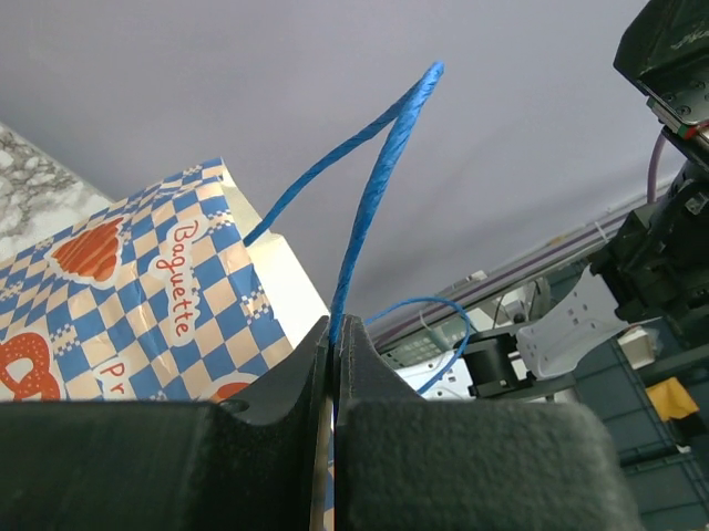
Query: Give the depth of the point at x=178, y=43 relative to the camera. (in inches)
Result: About 19.6 inches.
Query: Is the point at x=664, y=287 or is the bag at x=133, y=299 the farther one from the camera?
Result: The point at x=664, y=287 is further away.
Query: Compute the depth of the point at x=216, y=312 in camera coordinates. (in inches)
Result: 6.0 inches, roughly.
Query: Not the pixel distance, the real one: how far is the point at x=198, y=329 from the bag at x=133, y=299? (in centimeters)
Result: Best guess: 3.0 centimeters.
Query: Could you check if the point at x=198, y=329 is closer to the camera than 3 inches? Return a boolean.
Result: false
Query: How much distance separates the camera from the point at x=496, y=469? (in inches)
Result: The point at x=496, y=469 sits about 1.2 inches away.
